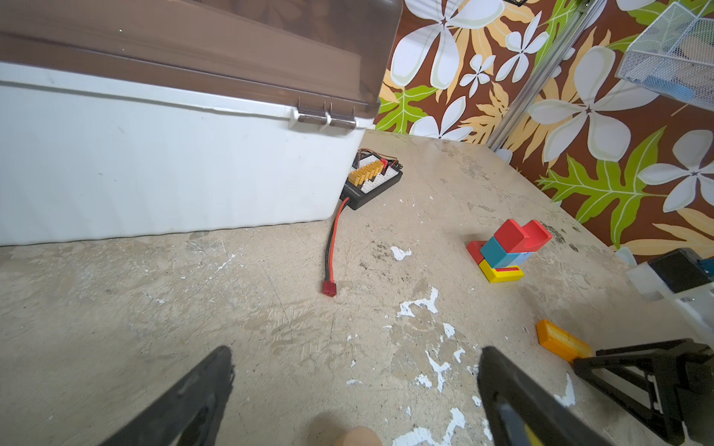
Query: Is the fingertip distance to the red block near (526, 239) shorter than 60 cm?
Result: Yes.
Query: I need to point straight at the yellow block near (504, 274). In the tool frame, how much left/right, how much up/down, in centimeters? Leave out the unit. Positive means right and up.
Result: [20.4, -12.4]
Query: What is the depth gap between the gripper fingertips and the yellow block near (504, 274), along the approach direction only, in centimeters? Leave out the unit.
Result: 20.6
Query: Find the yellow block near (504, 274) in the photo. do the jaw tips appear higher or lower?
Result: Lower.
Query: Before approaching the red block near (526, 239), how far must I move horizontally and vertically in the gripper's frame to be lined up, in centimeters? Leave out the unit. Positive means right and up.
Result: [21.2, -6.7]
